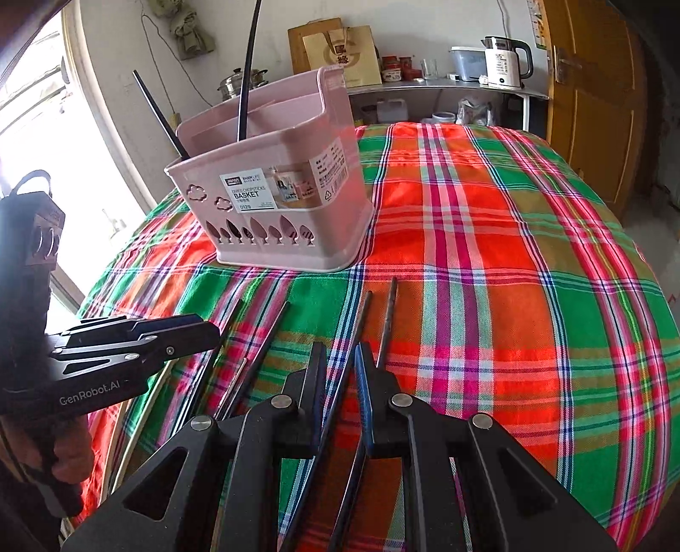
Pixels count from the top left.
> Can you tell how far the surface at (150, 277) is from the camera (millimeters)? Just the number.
258
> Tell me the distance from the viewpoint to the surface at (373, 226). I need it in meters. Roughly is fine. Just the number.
0.22
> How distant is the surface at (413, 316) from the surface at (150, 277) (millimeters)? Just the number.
294
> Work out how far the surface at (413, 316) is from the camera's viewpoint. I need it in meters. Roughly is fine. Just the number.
0.15
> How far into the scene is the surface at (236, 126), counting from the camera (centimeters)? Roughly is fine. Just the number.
17
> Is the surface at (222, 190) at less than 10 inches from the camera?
Yes.
